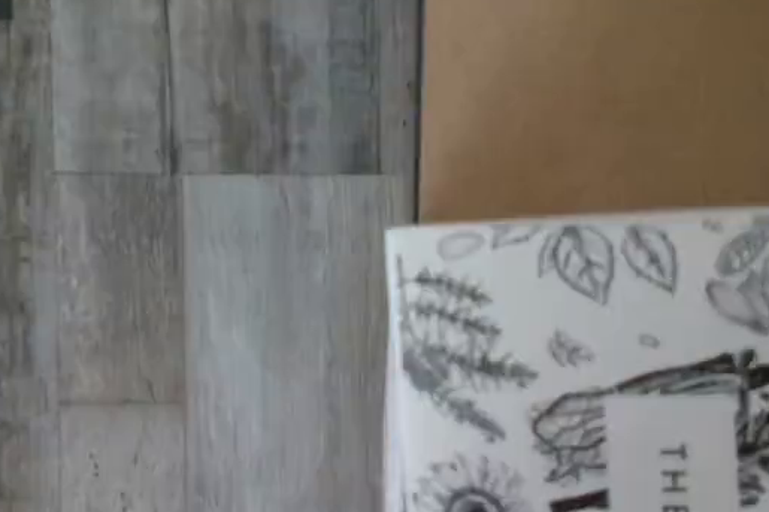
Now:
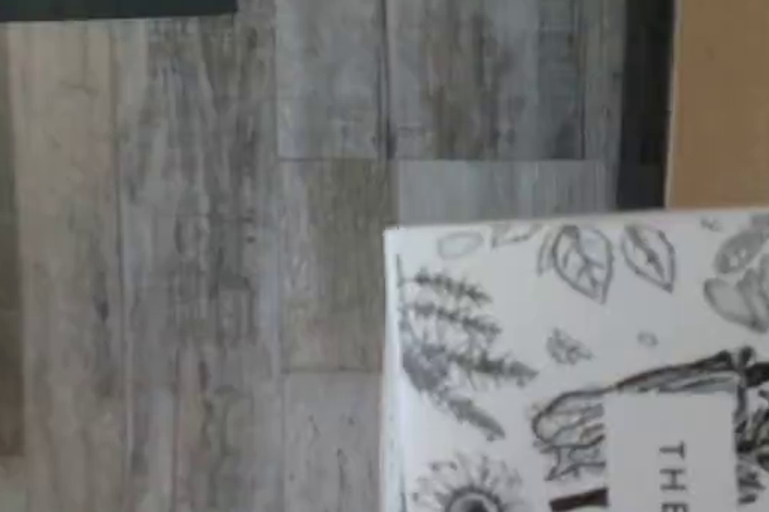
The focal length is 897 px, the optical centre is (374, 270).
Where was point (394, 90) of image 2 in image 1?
[178, 100]
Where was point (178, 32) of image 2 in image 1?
out of view
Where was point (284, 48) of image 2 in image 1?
[61, 55]
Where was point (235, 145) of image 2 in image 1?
[9, 158]
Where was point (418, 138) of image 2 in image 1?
[205, 150]
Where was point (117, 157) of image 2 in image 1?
out of view
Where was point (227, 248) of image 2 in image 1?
[2, 268]
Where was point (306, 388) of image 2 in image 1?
[87, 423]
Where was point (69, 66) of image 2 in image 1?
out of view
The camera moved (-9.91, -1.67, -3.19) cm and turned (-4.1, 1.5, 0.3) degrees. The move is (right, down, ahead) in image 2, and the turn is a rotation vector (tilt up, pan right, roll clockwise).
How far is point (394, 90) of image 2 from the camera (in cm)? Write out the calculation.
Match in image 1: (178, 100)
Lens distortion: small
Without the rotation = (178, 100) rotated by (4.1, -1.5, -0.3) degrees = (149, 32)
Disparity in x = 149 - 394 = -245 px
Pixels from centre = 149 - 374 = -225 px
Depth = (focal length * move right - pixels from centre * move ahead) / disparity = (897 * (-9.91) - (-225) * (-3.19)) / (-245) = (-8889.27 - 717.75) / (-245) = -9607.02 / (-245) = 39.2 cm
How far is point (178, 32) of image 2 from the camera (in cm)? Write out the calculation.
Match in image 1: out of view, so can't triangulate
Depth by eye ~ 39.4 cm
